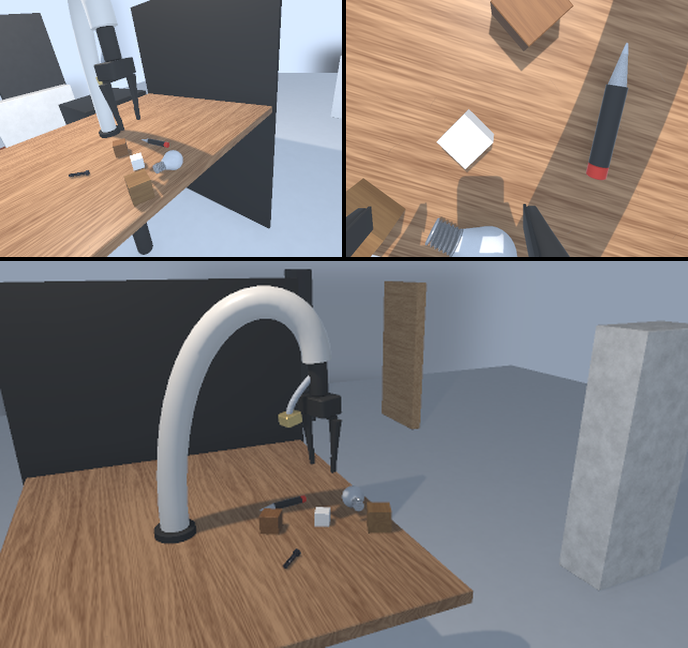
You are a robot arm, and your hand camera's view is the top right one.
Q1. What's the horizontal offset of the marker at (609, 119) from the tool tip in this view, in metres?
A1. right 0.122 m

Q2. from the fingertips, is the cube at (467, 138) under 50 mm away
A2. no

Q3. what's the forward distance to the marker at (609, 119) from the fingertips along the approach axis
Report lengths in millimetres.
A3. approx. 115 mm

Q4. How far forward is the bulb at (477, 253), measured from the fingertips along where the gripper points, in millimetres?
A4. approx. 91 mm

